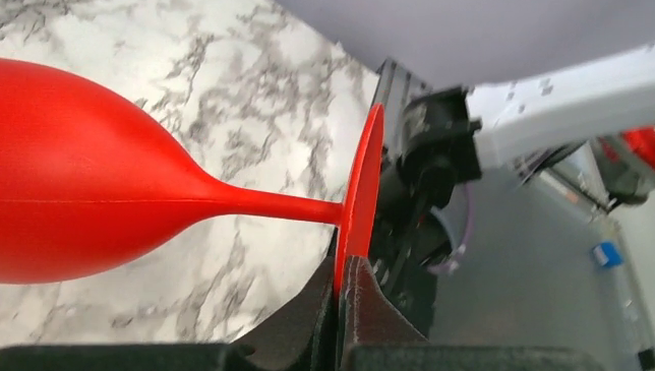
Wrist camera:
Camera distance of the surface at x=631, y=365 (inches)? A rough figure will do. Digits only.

23

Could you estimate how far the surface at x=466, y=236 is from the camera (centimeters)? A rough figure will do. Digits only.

53

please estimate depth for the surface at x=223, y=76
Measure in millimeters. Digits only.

481

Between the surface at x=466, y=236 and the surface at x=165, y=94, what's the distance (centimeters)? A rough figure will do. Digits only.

37

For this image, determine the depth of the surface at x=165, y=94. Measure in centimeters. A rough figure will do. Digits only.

42

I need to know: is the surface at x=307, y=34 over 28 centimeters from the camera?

yes

